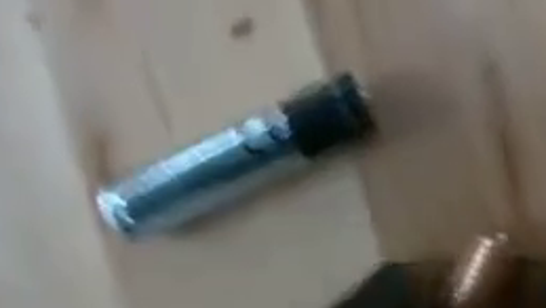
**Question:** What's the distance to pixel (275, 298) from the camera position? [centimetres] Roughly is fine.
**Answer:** 9 centimetres from the camera.

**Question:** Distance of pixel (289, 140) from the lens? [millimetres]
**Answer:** Estimated at 92 millimetres.

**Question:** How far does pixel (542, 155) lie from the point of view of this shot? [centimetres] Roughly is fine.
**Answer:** Its depth is about 9 centimetres.

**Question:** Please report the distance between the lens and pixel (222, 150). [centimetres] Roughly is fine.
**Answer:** It's about 9 centimetres away.

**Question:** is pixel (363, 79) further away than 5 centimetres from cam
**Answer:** Yes

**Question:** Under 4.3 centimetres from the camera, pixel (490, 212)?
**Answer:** No

